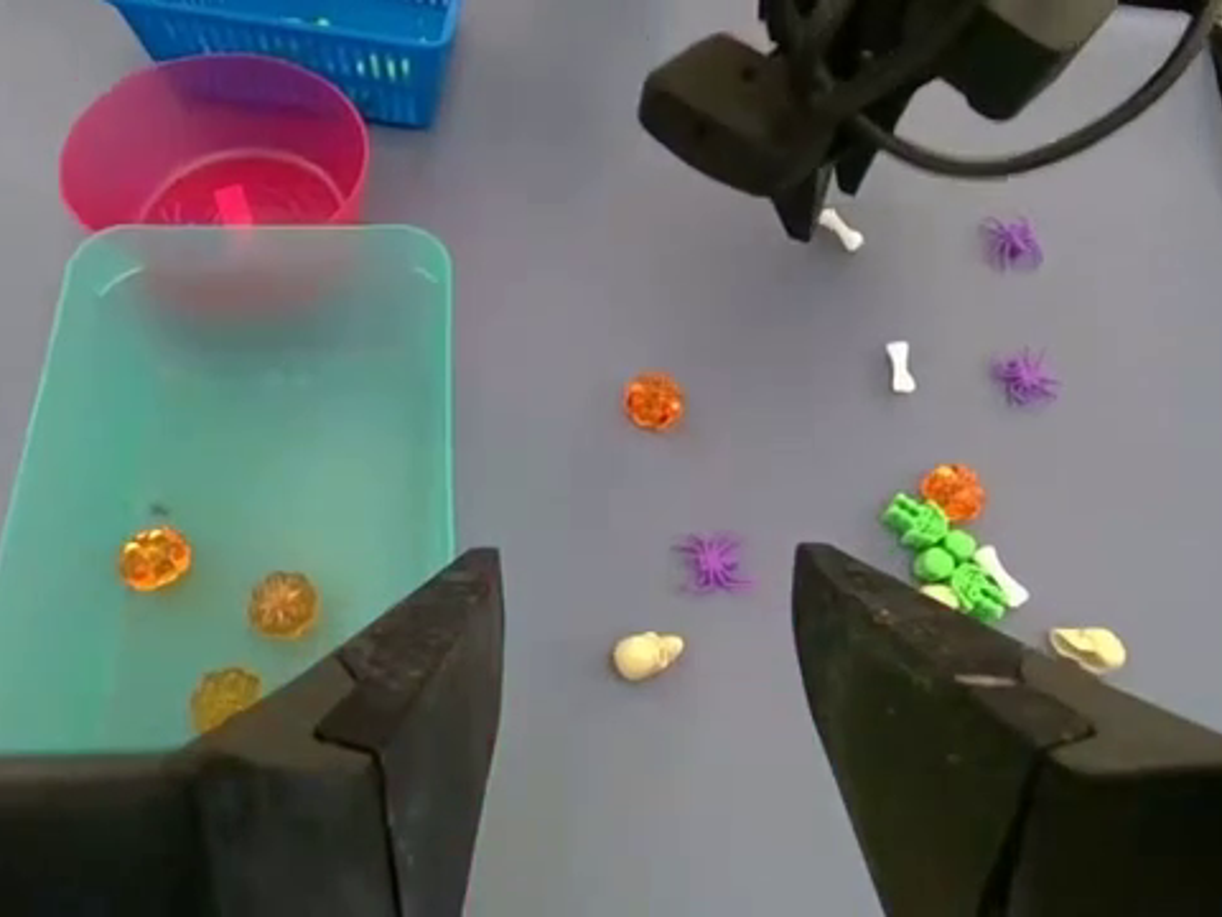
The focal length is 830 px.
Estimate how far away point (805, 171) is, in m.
0.28
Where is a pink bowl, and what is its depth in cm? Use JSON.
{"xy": [215, 149], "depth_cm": 38.1}
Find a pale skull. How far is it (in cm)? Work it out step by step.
Location: (642, 661)
Opposite edges: (612, 657), (678, 657)
Apparent size = 678 - 612 = 66 px
Real size: about 2.3 cm
Depth = focal length * real size / apparent size = 830 * 2.3 / 66 = 28.9 cm
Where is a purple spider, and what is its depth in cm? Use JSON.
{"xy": [714, 561], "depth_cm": 31.3}
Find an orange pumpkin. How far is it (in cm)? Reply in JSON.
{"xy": [650, 403], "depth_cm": 34.0}
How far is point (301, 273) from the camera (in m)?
0.31
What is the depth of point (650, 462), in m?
0.33
